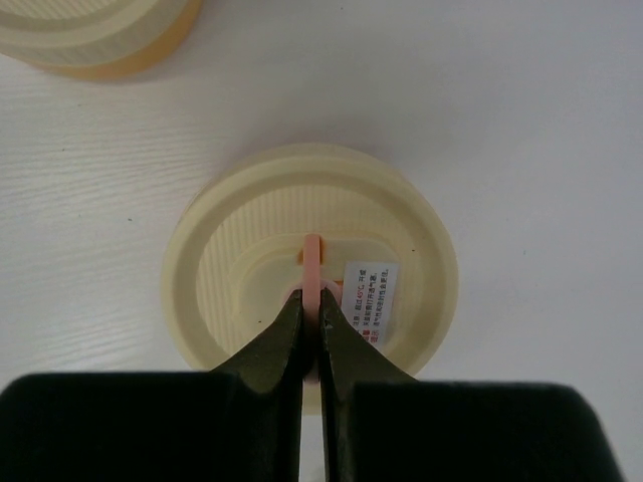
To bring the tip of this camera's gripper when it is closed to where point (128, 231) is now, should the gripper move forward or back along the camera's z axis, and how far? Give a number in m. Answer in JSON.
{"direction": "forward", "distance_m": 0.066}

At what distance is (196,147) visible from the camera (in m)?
0.215

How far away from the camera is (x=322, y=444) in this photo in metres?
0.268

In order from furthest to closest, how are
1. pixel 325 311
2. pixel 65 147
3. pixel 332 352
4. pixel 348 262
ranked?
pixel 65 147, pixel 348 262, pixel 325 311, pixel 332 352

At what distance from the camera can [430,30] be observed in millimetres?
231

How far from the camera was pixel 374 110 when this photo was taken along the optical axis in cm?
23.3

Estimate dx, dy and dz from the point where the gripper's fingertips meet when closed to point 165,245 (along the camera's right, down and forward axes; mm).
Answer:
(-84, -19, 72)

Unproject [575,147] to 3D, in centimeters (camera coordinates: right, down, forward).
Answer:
(17.5, -6.7, 26.8)

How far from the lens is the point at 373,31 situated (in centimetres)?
22.4

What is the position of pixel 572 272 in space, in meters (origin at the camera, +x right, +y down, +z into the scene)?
(0.185, 0.021, 0.288)

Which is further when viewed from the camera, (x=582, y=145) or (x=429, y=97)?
(x=582, y=145)

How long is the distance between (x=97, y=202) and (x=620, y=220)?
1.151ft

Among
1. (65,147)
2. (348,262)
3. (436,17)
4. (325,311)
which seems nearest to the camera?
(325,311)

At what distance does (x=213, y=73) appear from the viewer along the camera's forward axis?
210 millimetres

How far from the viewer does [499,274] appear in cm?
27.4

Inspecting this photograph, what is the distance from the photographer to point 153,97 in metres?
0.206

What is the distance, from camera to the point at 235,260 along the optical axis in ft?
0.490

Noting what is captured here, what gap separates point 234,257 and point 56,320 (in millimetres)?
137

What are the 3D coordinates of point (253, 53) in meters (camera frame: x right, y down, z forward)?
(-0.037, -0.104, 0.212)

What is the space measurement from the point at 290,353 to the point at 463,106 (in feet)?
0.704

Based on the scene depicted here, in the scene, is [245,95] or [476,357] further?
[476,357]

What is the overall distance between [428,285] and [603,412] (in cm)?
28.4

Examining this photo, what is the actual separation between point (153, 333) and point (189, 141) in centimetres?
11.3

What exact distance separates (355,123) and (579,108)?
6.27 inches

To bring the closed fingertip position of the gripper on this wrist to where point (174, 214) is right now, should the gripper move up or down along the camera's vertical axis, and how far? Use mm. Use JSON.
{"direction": "up", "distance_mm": 37}

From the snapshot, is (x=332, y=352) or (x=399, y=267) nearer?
(x=332, y=352)

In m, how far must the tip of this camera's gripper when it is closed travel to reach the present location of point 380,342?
0.033
